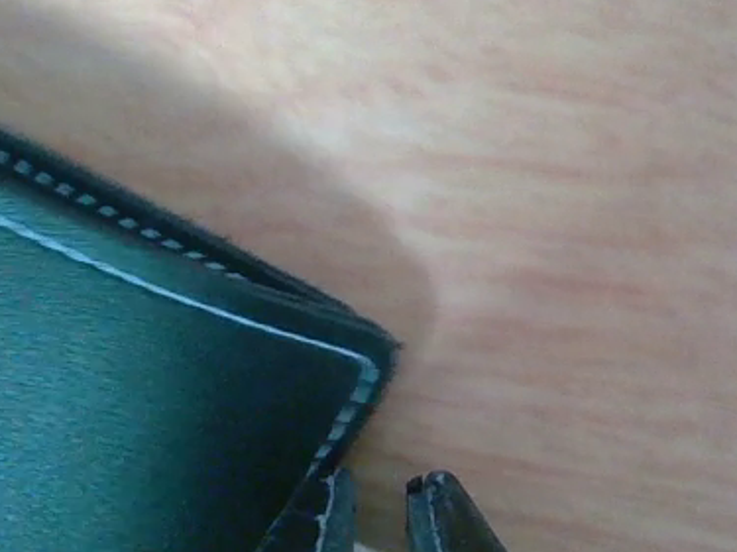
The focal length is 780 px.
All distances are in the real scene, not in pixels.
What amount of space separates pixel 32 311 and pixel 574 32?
0.064 metres

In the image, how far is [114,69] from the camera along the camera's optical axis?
0.095 metres

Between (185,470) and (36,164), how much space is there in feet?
0.131

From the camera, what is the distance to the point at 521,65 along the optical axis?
0.270 feet

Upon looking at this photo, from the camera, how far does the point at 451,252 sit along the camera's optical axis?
0.293 ft

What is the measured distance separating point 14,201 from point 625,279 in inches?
2.58

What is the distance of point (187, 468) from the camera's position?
86mm

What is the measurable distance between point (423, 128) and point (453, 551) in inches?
1.75

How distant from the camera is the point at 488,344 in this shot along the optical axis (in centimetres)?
9.1

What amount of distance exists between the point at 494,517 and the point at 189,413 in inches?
1.55

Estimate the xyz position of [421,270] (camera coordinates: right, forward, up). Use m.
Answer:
(0.006, 0.091, 0.001)

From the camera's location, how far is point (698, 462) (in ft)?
0.287

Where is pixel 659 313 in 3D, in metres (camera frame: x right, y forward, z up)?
(0.032, 0.085, -0.004)

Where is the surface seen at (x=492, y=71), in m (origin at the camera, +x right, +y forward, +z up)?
(0.014, 0.083, 0.022)

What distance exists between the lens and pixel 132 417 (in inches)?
3.31

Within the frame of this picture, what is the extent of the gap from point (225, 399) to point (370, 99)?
3.7cm

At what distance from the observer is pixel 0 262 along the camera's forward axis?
0.262ft

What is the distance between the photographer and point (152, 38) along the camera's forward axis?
0.093m
